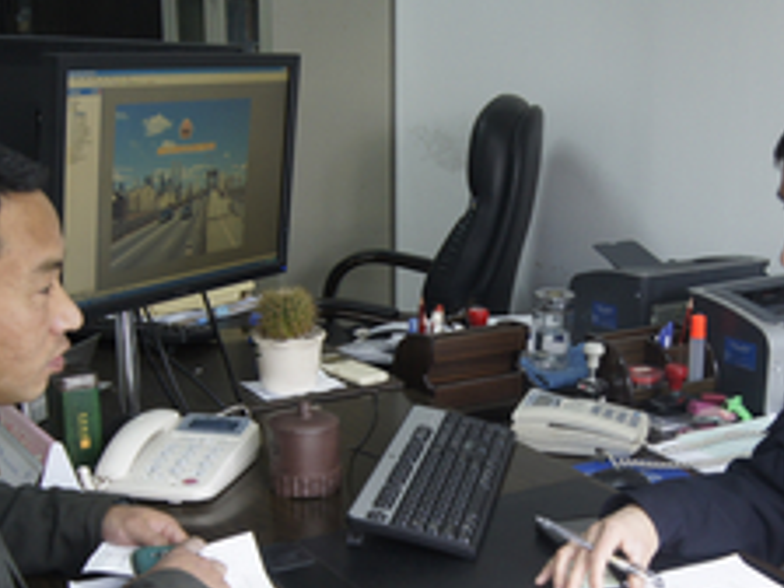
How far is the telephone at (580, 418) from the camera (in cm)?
231.6
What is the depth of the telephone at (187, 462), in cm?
184.3
